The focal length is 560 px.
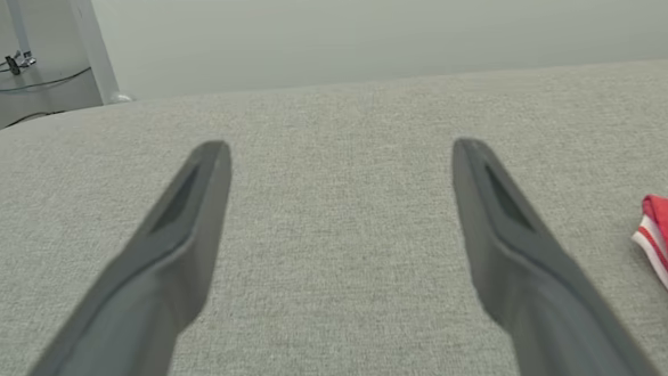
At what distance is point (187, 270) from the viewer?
81 mm

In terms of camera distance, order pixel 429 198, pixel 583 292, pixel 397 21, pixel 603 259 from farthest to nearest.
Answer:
pixel 397 21, pixel 429 198, pixel 603 259, pixel 583 292

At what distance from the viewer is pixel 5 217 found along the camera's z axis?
361mm

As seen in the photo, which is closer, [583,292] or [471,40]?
[583,292]

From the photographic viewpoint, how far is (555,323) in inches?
2.86

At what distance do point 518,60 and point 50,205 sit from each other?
56.3 cm

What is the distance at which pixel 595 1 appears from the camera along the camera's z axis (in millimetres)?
639

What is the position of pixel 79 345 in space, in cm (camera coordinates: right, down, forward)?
(-2.9, 1.8, 6.6)

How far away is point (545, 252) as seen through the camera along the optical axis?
8.0 cm

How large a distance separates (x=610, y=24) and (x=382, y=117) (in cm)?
42.0

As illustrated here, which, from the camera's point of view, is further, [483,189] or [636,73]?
[636,73]

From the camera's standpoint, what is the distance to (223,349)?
0.258 metres

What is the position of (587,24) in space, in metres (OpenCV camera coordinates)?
(0.309, -0.199, 0.658)

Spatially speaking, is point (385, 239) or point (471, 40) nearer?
point (385, 239)

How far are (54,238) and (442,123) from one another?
0.856 ft

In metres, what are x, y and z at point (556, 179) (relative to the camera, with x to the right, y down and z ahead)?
(0.128, -0.006, 0.322)

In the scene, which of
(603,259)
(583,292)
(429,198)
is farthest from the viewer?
(429,198)

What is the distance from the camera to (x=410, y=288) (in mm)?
272

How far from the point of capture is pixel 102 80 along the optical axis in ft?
2.468

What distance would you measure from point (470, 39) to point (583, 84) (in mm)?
279

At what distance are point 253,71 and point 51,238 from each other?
44.1cm

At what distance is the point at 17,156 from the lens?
1.416ft

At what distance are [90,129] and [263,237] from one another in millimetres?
226
